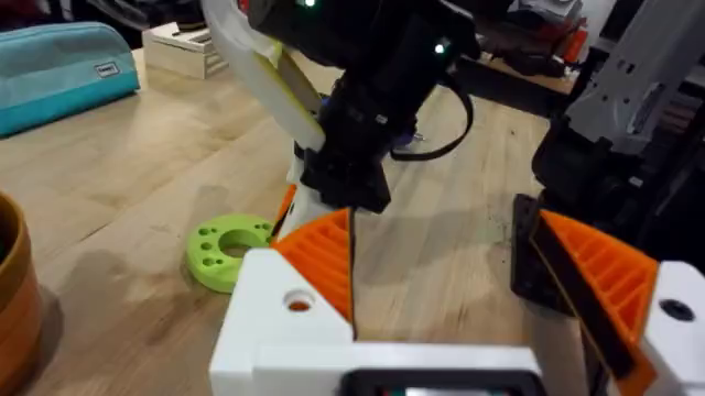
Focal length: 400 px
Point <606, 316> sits 11.5 centimetres from the camera.
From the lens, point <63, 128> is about 49.3 centimetres away.
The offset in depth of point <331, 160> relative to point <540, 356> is -7.3 centimetres.
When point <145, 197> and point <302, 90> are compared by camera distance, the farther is point <145, 197>.
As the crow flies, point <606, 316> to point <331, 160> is 19.4 centimetres.
